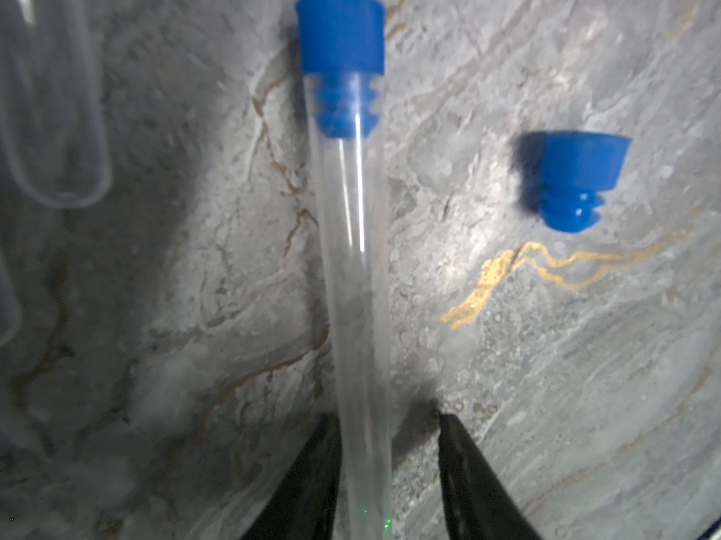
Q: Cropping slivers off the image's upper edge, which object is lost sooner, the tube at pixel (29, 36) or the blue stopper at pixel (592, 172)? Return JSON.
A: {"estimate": "the tube"}
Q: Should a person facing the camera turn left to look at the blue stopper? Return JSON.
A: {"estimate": "yes"}
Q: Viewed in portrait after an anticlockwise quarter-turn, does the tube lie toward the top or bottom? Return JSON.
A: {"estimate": "bottom"}
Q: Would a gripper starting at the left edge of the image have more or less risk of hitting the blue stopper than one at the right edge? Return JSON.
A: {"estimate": "less"}
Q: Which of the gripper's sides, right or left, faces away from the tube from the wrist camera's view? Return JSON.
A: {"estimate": "right"}
